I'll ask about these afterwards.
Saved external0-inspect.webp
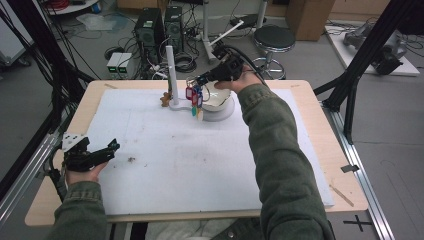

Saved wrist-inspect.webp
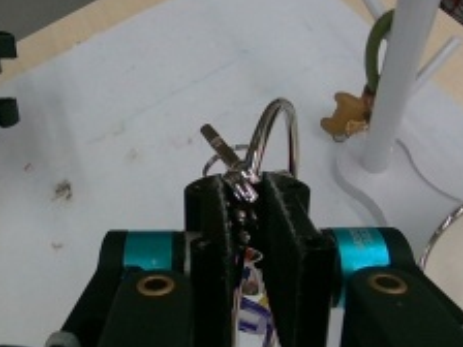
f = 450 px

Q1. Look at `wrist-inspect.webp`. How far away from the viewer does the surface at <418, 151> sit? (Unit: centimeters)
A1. About 38.0 centimeters

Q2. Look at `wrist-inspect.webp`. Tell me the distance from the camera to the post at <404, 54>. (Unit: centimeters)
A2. About 25.5 centimeters

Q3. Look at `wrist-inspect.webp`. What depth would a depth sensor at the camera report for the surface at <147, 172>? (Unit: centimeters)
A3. About 40.5 centimeters

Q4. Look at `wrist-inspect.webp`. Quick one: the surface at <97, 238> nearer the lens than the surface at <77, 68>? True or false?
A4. True

